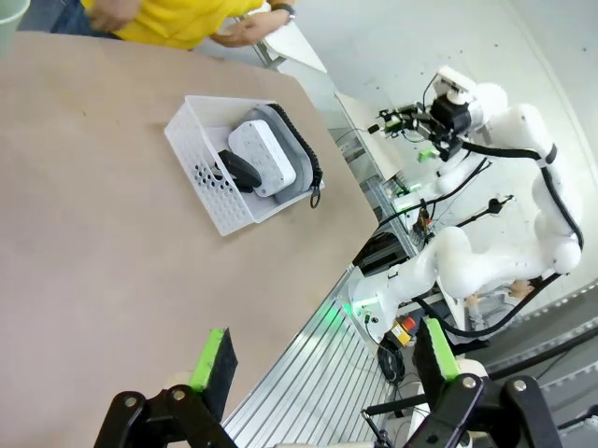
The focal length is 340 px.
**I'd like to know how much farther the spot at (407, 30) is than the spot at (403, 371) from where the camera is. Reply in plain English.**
198 centimeters.

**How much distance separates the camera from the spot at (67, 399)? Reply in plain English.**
Maybe 23 centimeters.

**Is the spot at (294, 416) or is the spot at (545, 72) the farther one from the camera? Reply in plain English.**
The spot at (545, 72) is the farther one.

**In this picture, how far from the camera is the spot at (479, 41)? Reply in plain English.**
That's 282 centimeters.

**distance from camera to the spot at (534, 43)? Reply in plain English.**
Close to 254 centimeters.

